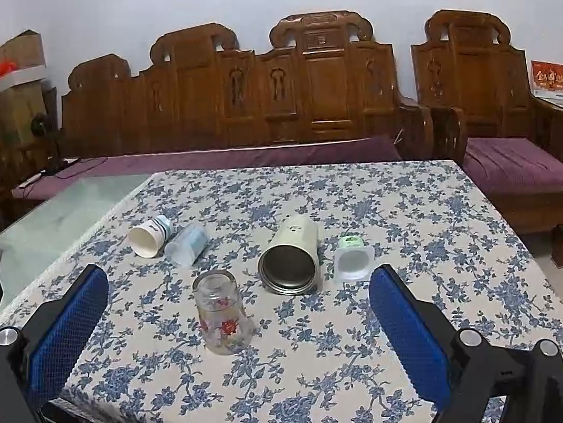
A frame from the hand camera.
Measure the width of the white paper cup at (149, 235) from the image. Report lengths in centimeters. 9.4
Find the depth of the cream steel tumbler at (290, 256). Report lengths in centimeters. 48.4
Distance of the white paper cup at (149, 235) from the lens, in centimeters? 61.1
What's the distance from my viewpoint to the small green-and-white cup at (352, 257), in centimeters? 46.5
